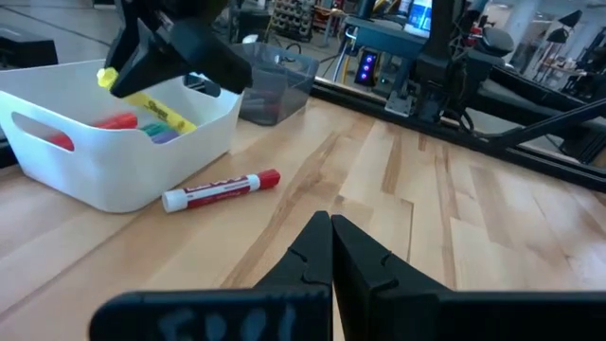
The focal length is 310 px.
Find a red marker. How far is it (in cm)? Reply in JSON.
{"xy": [186, 198], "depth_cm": 26.6}
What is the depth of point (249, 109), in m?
0.458
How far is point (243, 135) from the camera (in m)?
0.422
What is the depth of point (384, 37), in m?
0.875
